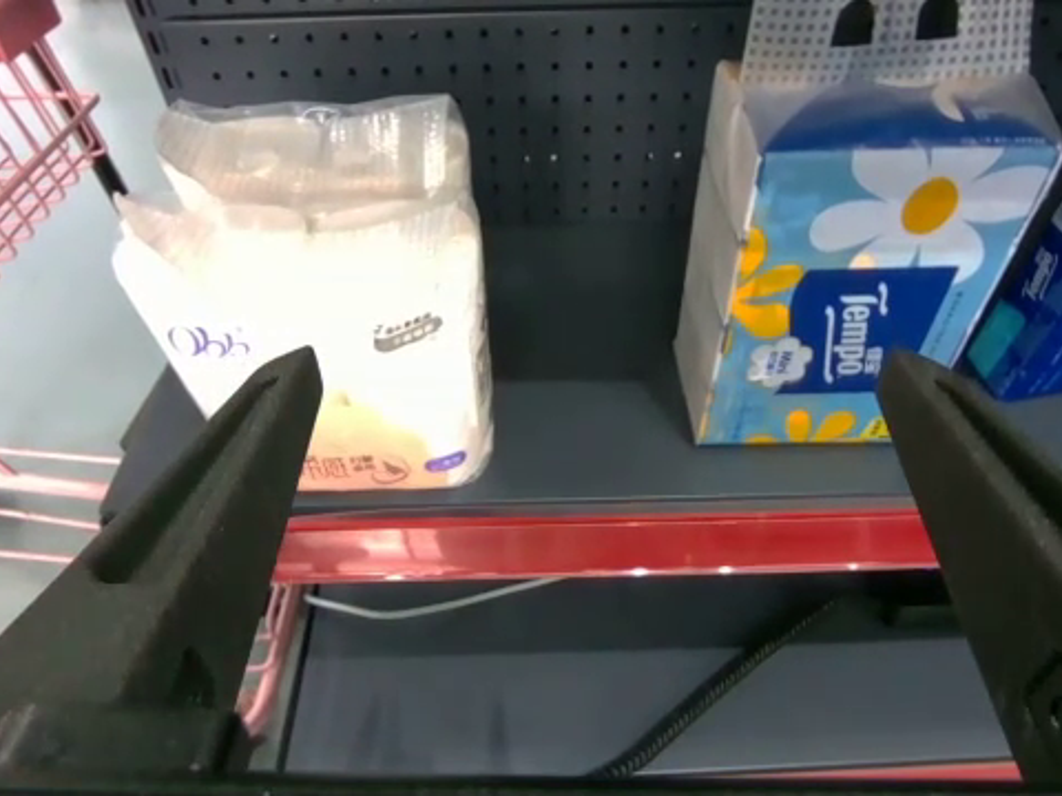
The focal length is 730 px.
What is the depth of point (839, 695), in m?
0.758
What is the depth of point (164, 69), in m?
0.526
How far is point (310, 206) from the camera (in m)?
0.364
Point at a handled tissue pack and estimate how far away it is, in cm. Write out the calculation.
Pixel: (308, 246)
Opposite edges: (134, 301), (481, 290)
Span in pixels = √((481 - 134)² + (301 - 290)²) = 347 px
Real span ≈ 15.7 cm
Depth = focal length · real span / span in pixels = 730 · 15.7 / 347 = 33.0 cm
